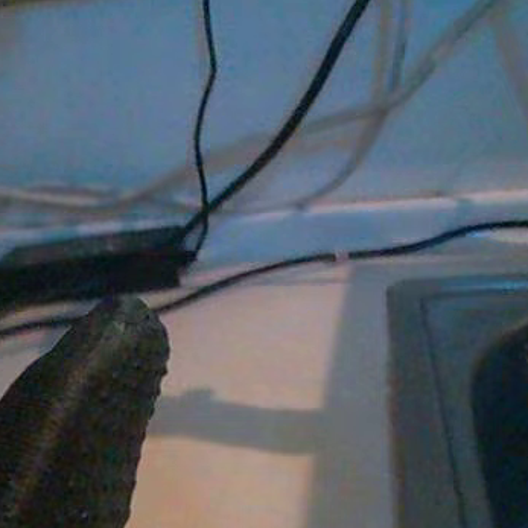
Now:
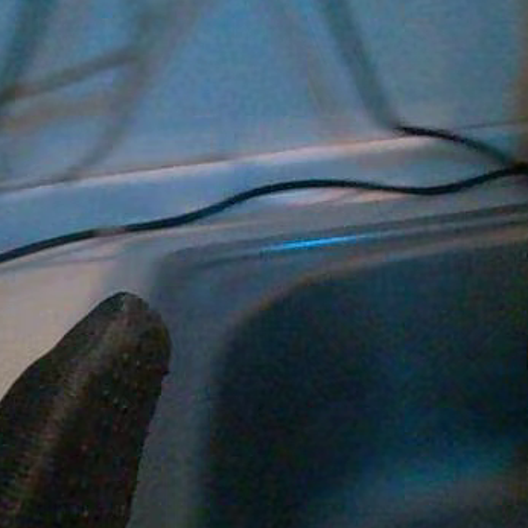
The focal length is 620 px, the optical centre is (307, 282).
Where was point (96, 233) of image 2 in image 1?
[324, 257]
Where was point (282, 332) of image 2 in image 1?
[512, 365]
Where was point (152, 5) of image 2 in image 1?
[405, 56]
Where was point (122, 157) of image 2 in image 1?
[353, 189]
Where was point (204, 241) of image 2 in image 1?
[427, 272]
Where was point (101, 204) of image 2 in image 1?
[330, 231]
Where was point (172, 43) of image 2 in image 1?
[417, 89]
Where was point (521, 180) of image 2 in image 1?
out of view
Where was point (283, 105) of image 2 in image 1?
[510, 149]
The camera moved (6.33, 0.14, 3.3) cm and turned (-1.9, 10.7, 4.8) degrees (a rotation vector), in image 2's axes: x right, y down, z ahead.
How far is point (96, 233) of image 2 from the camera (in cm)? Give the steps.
In image 1: (324, 257)
Lens distortion: small
With the camera's turn undone = (324, 257) rotated by (1.9, -10.7, -4.8) degrees = (204, 239)
Parallax in x = 204 - 96 = 108 px
Pixels from centre = 204 - 307 = -103 px
Depth = (focal length · move right - pixels from centre · move ahead) / parallax = (620 · 6.33 - (-103) · 3.3) / 108 = (3924.6 - (-339.9)) / 108 = 4264.5 / 108 = 39.5 cm
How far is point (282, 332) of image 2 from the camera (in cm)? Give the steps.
In image 1: (512, 365)
Lens distortion: small
With the camera's turn undone = (512, 365) rotated by (1.9, -10.7, -4.8) degrees = (394, 329)
Parallax in x = 394 - 282 = 112 px
Pixels from centre = 394 - 307 = 87 px
Depth = (focal length · move right - pixels from centre · move ahead) / parallax = (620 · 6.33 - 87 · 3.3) / 112 = (3924.6 - 287.1) / 112 = 3637.5 / 112 = 32.5 cm
